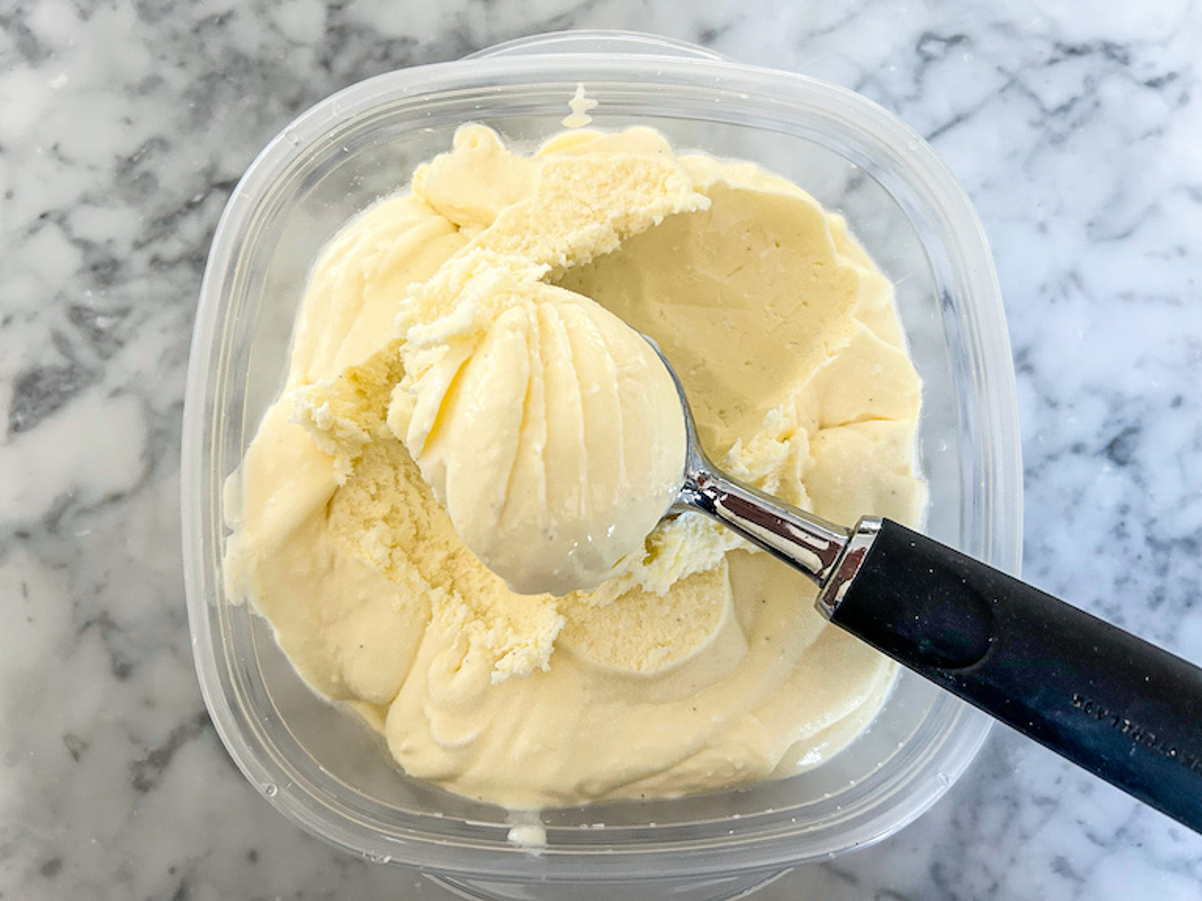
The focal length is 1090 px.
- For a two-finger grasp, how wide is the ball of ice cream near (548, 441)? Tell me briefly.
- Measured across, the ball of ice cream near (548, 441) comes to 0.053 meters.
